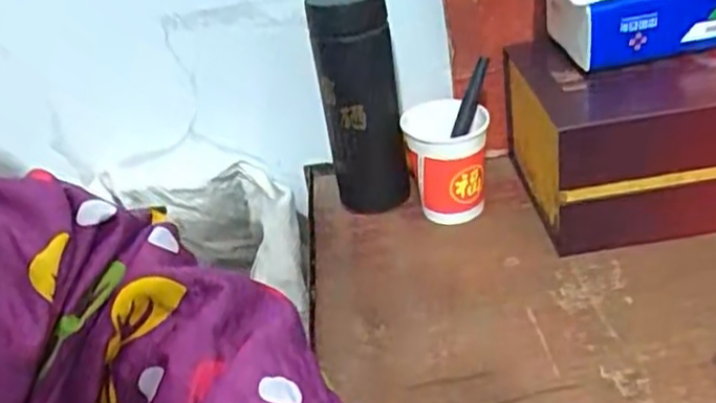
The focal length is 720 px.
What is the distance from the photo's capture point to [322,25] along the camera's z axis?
0.557 meters

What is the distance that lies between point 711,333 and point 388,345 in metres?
0.209

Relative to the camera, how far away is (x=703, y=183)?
1.671 ft

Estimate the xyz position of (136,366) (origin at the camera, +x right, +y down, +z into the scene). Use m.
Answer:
(-0.087, 0.066, 0.290)

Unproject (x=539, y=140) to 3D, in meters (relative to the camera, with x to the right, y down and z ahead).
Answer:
(0.141, -0.047, 0.552)

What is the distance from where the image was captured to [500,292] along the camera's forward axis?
1.688ft

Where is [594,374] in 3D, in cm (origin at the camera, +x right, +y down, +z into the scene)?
(14.7, 10.7, 43.3)

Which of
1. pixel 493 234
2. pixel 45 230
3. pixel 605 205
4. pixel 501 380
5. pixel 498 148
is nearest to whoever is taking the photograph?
pixel 45 230

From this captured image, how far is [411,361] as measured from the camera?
468mm

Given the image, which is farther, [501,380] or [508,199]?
[508,199]

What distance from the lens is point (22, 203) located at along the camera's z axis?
0.988ft

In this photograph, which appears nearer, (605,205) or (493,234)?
(605,205)

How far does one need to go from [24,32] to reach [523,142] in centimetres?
43.3

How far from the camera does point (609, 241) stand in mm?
541

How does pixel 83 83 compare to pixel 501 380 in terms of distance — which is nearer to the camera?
pixel 501 380

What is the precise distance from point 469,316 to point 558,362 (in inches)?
2.86

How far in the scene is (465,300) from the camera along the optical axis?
0.516 meters

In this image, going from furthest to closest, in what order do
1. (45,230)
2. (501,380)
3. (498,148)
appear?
(498,148) > (501,380) > (45,230)

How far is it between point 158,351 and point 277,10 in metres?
0.396

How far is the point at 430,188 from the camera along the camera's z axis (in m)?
0.579

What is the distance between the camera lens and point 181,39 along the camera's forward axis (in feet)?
2.060

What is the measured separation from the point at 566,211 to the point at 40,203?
0.362 m

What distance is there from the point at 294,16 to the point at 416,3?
0.336ft
